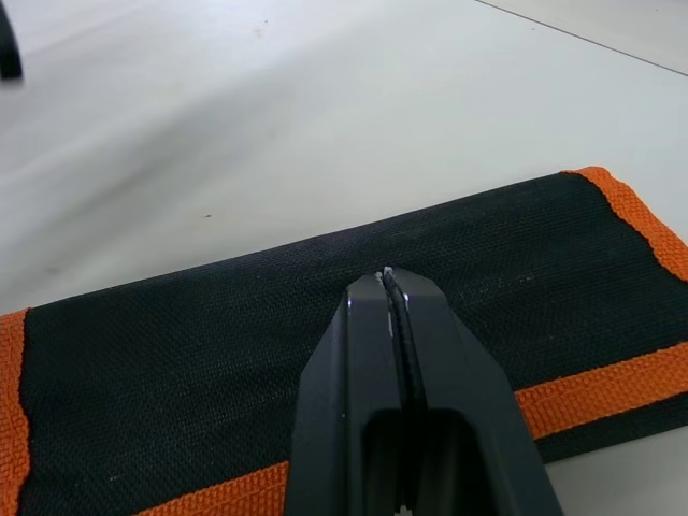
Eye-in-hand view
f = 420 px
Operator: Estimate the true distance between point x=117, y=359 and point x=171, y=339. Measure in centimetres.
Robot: 1.4cm
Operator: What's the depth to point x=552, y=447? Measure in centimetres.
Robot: 8.5cm
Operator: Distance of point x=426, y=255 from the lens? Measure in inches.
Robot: 4.5in
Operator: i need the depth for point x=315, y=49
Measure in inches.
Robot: 7.8in
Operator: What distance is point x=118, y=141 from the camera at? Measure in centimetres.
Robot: 16.6cm
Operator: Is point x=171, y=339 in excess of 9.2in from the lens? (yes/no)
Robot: No
